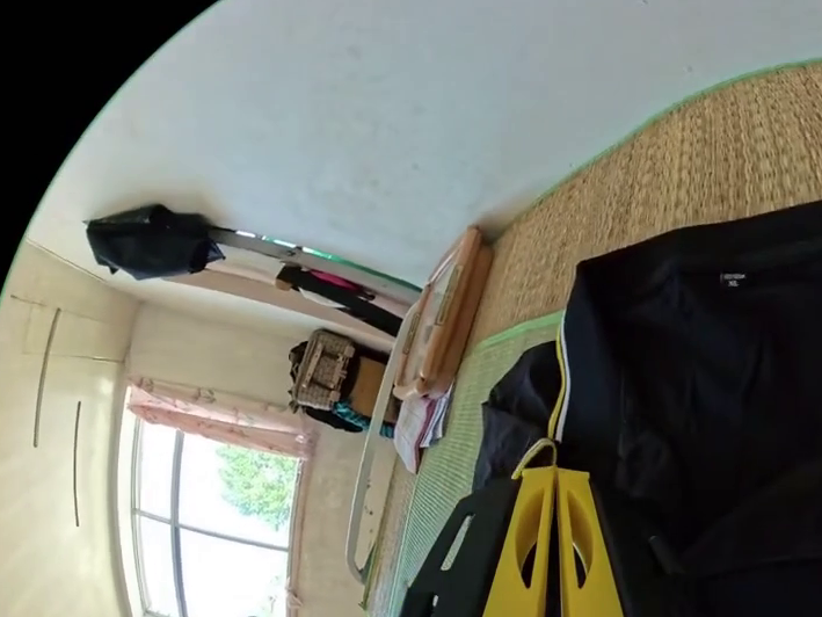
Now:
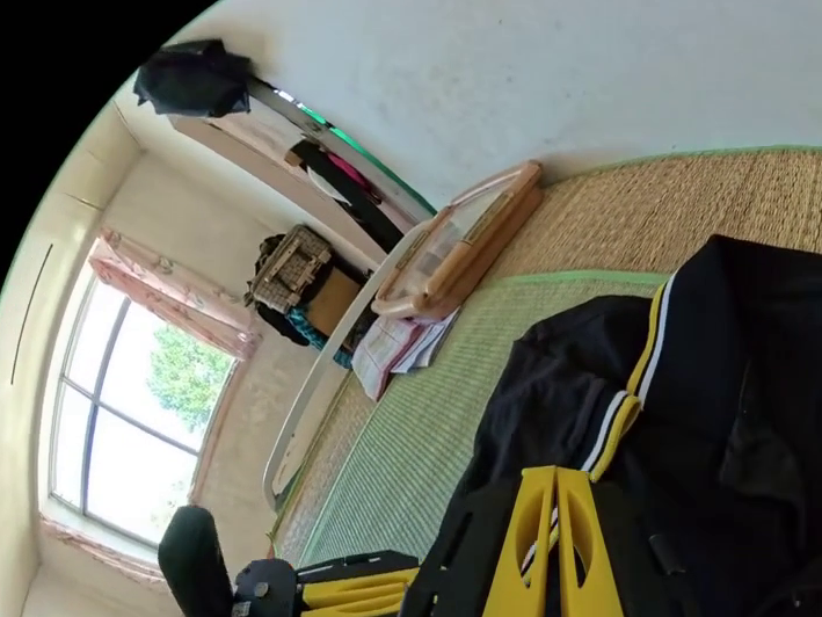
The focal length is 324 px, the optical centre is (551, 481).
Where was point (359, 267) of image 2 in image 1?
[384, 350]
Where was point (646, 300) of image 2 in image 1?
[553, 344]
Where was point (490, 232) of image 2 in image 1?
[456, 307]
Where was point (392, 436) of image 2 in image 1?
[430, 502]
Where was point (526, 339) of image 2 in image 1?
[490, 402]
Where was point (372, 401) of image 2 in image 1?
[413, 475]
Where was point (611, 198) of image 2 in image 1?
[535, 241]
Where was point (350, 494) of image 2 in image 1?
[412, 556]
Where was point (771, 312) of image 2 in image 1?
[637, 316]
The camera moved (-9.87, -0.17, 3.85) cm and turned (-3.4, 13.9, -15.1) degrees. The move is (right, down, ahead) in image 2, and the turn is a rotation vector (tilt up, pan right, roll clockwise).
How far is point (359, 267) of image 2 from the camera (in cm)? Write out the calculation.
Same point in image 1: (384, 350)
Lens distortion: too large to triangulate
Estimated depth ≈ 158.4 cm
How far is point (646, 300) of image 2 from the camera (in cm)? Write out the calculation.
Same point in image 1: (553, 344)
Lens distortion: too large to triangulate
Estimated depth ≈ 22.6 cm
